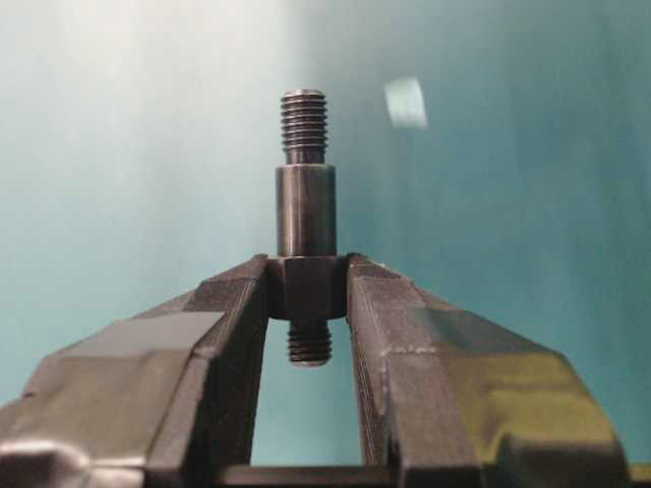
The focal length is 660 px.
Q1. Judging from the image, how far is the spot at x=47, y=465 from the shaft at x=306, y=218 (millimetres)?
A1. approx. 101 mm

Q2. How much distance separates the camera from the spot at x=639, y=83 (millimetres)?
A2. approx. 214 mm

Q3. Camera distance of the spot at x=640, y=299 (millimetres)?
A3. approx. 198 mm

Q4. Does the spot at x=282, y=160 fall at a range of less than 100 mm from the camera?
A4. no

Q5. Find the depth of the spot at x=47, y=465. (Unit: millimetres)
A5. approx. 63 mm

